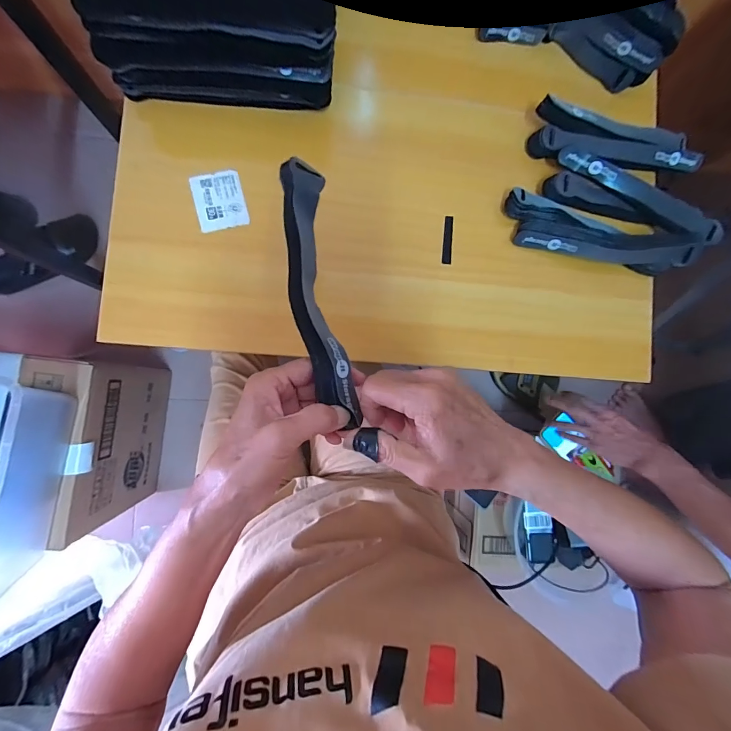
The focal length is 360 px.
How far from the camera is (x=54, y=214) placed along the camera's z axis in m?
0.965

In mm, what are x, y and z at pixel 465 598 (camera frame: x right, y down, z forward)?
(80, 186, 287)

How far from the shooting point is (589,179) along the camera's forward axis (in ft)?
1.283

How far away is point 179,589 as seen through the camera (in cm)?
24.0

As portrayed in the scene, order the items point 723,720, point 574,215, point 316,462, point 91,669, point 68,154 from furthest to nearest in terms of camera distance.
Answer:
point 68,154
point 316,462
point 574,215
point 91,669
point 723,720

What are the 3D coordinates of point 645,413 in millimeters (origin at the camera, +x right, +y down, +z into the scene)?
(708, 121, 906)

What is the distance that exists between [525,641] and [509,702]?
53 mm

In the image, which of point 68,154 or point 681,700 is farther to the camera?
point 68,154

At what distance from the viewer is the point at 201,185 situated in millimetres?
367

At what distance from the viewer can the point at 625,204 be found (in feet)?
1.312

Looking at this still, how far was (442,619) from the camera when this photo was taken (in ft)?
0.823

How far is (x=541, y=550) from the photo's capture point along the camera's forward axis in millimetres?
661

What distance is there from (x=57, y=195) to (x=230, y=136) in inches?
32.86

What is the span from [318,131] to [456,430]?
44.3 cm

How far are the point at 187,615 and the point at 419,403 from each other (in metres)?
0.225

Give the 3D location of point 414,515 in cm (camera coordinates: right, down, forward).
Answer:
(5.3, 16.2, 38.7)

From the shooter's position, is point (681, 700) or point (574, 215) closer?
point (681, 700)

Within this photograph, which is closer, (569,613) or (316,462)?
(316,462)

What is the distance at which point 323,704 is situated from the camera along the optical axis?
186mm

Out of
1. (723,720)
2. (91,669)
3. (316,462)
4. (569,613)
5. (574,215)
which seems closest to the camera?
(723,720)

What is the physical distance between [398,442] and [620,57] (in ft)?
1.626

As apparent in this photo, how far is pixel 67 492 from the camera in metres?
0.537

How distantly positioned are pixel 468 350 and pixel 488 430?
18.5 centimetres
